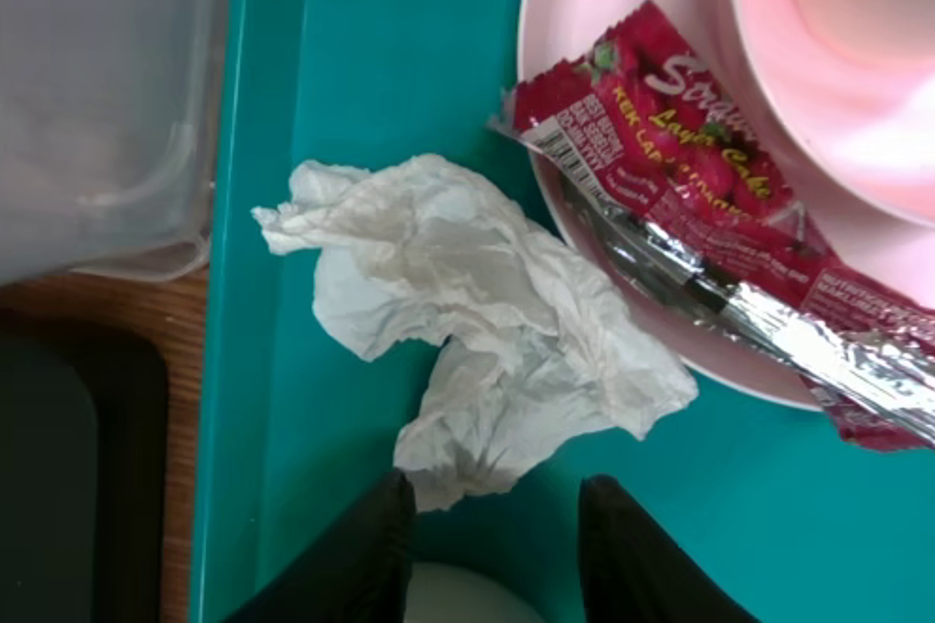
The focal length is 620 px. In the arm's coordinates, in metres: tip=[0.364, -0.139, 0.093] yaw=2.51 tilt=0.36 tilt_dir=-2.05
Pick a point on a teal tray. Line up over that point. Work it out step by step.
Teal tray: at (843, 535)
Spot straight below the gripper: (511, 377)
Gap right in the image ≈ 0.102 m
Gap up in the image ≈ -0.052 m
Image right, in the arm's axes = (cos(yaw), sin(yaw)) = (cos(2.51), sin(2.51)) = (-0.807, 0.590)
Image up, in the arm's axes = (-sin(yaw), cos(yaw)) = (-0.590, -0.807)
Move = gap right × image right + gap up × image up = 0.102 × (-0.807, 0.590) + (-0.052) × (-0.590, -0.807) = (-0.052, 0.102) m
New position = tip + move = (0.364, -0.139) + (-0.052, 0.102) = (0.312, -0.037) m
Length of the move = √((-0.052)² + 0.102²) = 0.114 m
Lined up already (within 0.02 m)? 0.114 ≥ 0.02, so no
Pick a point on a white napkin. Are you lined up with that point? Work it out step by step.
White napkin: at (441, 267)
Spot straight below the gripper: (511, 377)
Gap right in the image ≈ -0.019 m
Gap up in the image ≈ 0.032 m
Image right, in the arm's axes = (cos(yaw), sin(yaw)) = (cos(2.51), sin(2.51)) = (-0.807, 0.590)
Image up, in the arm's axes = (-sin(yaw), cos(yaw)) = (-0.590, -0.807)
Move = gap right × image right + gap up × image up = -0.019 × (-0.807, 0.590) + 0.032 × (-0.590, -0.807) = (-0.004, -0.037) m
New position = tip + move = (0.364, -0.139) + (-0.004, -0.037) = (0.360, -0.176) m
Length of the move = √((-0.004)² + (-0.037)²) = 0.037 m
Lined up (within 0.02 m)? 0.037 ≥ 0.02, so no
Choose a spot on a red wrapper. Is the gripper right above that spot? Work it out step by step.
Red wrapper: at (629, 114)
Spot straight below the gripper: (511, 377)
Gap right in the image ≈ 0.030 m
Gap up in the image ≈ 0.072 m
Image right, in the arm's axes = (cos(yaw), sin(yaw)) = (cos(2.51), sin(2.51)) = (-0.807, 0.590)
Image up, in the arm's axes = (-sin(yaw), cos(yaw)) = (-0.590, -0.807)
Move = gap right × image right + gap up × image up = 0.030 × (-0.807, 0.590) + 0.072 × (-0.590, -0.807) = (-0.067, -0.040) m
New position = tip + move = (0.364, -0.139) + (-0.067, -0.040) = (0.297, -0.179) m
Length of the move = √((-0.067)² + (-0.040)²) = 0.078 m
Lined up (within 0.02 m)? 0.078 ≥ 0.02, so no
